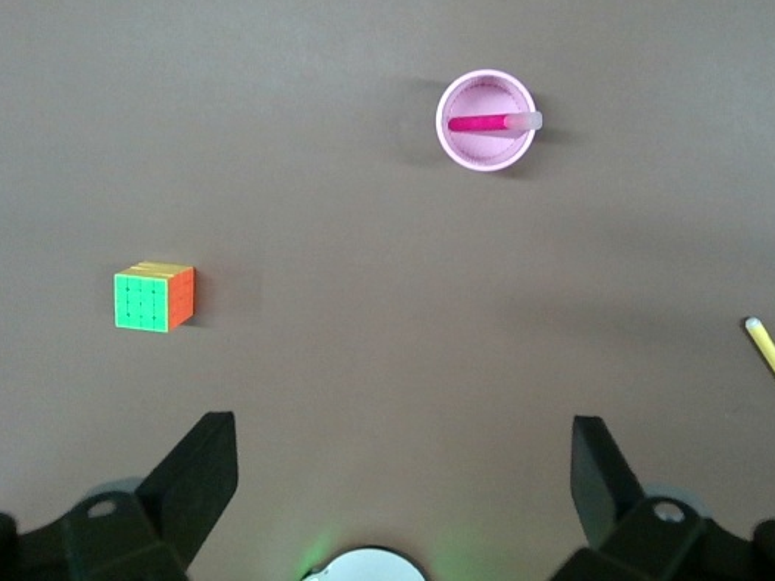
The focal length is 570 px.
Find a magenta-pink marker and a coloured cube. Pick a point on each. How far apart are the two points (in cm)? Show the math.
Magenta-pink marker: pixel (489, 123), depth ≈ 55.0 cm
Coloured cube: pixel (152, 289), depth ≈ 60.8 cm
Offset in the image plane ≈ 39.2 cm
Depth offset = 60.8 - 55.0 = 5.8 cm
Total distance = √(offset in the image plane² + depth offset²) = √(39.2² + 5.8²) = 39.6 cm
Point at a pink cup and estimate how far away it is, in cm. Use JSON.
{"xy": [481, 93], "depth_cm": 59.3}
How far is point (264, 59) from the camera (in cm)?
61.4
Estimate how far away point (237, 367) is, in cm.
68.4
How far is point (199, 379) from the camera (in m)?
0.69
